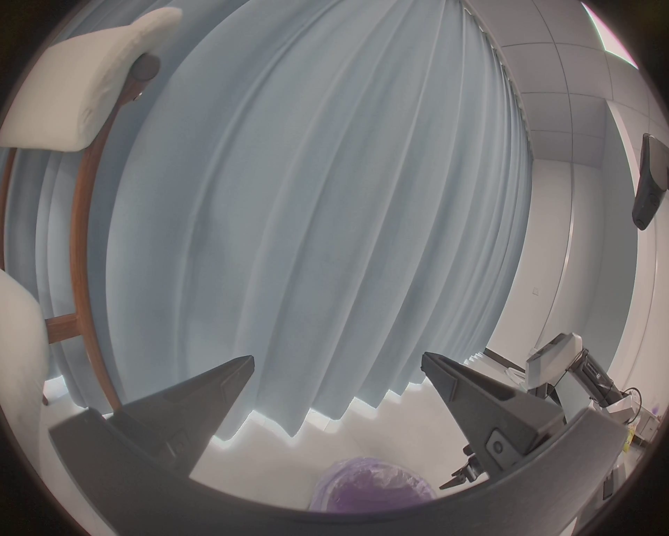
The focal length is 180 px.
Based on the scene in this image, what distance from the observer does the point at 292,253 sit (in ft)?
1.221

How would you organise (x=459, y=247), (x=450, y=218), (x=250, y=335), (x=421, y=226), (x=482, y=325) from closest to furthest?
(x=250, y=335)
(x=421, y=226)
(x=450, y=218)
(x=459, y=247)
(x=482, y=325)

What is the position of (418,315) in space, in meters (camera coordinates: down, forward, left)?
(0.166, 0.585, -0.292)

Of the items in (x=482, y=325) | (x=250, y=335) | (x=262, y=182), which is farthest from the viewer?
(x=482, y=325)

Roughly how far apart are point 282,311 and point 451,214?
595mm

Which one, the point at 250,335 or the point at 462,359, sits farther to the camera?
the point at 462,359

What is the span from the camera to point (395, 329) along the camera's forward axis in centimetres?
60.9

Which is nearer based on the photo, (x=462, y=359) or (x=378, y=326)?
(x=378, y=326)

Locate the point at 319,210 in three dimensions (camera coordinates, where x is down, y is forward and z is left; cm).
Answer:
(-12.3, 37.5, 3.4)

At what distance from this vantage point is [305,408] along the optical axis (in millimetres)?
406

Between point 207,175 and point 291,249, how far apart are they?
213 millimetres

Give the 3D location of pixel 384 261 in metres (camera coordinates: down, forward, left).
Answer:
(-0.018, 0.468, -0.130)

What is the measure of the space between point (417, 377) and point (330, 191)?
1031mm

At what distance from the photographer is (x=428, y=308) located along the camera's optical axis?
575mm

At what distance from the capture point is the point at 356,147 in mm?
346

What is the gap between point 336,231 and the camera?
0.368m

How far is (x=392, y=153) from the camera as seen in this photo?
330 mm

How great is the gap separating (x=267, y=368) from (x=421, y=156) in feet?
2.332

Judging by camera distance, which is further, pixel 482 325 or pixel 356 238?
pixel 482 325

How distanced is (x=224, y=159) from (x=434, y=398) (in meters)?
1.286

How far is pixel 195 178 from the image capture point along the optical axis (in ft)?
0.768

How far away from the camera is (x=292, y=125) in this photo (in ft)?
0.772

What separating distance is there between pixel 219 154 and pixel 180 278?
0.764 ft
